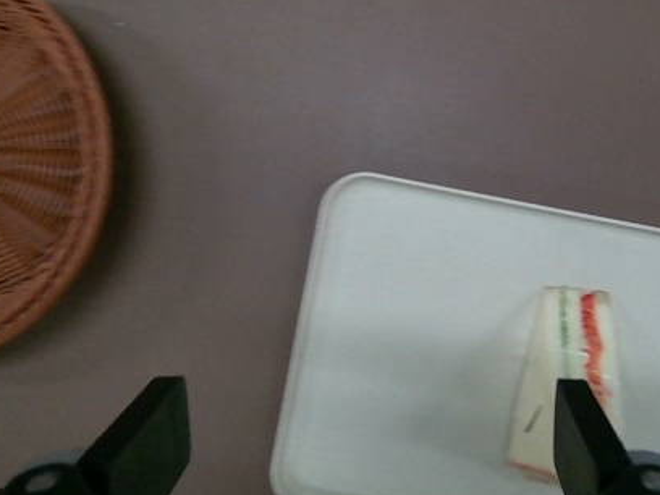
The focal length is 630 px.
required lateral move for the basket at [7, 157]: left
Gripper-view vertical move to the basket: up
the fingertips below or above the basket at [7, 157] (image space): below
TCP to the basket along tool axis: 12.5 in
